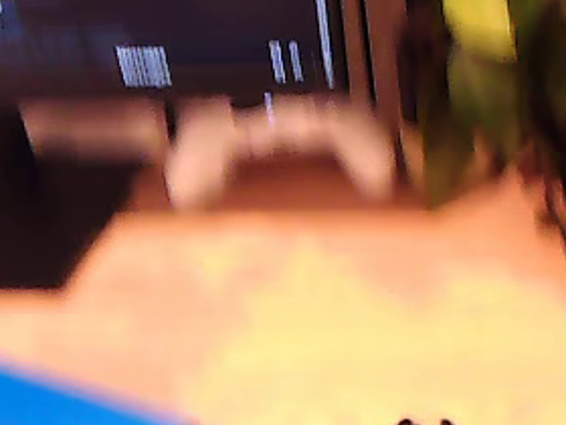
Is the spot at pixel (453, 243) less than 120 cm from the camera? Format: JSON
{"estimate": true}
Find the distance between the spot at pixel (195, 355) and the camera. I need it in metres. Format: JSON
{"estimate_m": 0.515}
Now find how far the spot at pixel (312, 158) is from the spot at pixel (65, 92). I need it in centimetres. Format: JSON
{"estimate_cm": 20.1}
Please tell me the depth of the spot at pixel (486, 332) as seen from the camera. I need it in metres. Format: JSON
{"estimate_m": 0.489}
